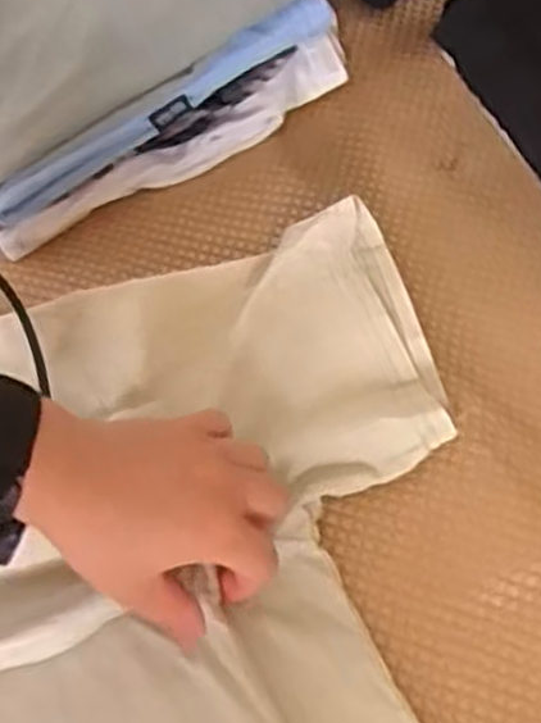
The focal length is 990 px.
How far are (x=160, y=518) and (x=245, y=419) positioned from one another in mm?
98

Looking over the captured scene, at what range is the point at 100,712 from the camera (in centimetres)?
46.6

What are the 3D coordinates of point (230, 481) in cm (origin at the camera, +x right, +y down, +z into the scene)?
(-1.9, 5.2, 46.5)

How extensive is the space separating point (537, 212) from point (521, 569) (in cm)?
19.4

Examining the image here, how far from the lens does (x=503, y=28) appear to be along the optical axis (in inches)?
20.35

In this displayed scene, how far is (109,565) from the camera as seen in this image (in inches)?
17.17

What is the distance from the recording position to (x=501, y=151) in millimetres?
575

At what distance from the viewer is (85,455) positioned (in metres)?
0.423

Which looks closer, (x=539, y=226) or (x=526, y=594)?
(x=526, y=594)

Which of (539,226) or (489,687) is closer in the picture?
(489,687)

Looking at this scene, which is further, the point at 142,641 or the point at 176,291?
the point at 176,291

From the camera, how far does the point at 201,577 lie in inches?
18.70

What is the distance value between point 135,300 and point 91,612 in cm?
15.8

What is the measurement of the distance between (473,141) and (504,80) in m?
0.062

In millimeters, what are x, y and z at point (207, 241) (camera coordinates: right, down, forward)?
(-36, -68, 558)

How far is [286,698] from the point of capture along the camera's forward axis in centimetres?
46.6

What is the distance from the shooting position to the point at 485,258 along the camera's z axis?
554mm

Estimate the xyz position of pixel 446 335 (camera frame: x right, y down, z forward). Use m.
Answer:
(0.091, -0.016, 0.533)

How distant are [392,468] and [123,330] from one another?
0.507 feet

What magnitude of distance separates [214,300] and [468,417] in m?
0.142

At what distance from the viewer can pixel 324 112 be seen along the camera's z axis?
0.585m
